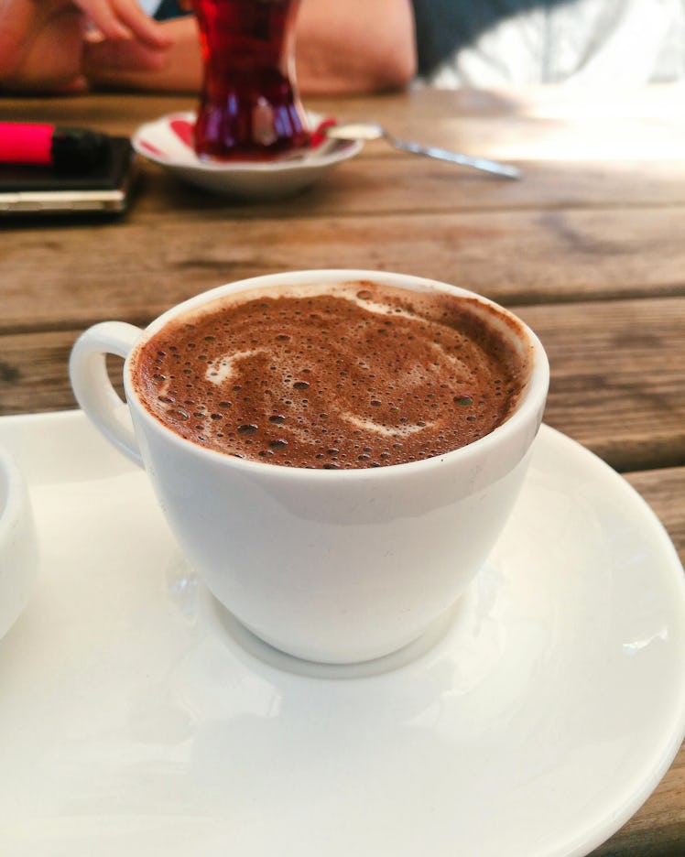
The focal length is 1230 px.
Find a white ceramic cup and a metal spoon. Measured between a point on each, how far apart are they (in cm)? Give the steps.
White ceramic cup: pixel (322, 519), depth ≈ 22.5 cm
Metal spoon: pixel (417, 147), depth ≈ 52.1 cm
Gap across the image ≈ 14.0 cm
Depth gap = 52.1 - 22.5 = 29.6 cm
Straight-line distance = √(gap across the image² + depth gap²) = √(14.0² + 29.6²) = 32.7 cm
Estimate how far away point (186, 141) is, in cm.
49.5
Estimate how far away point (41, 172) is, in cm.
44.1
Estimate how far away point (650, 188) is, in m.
0.494
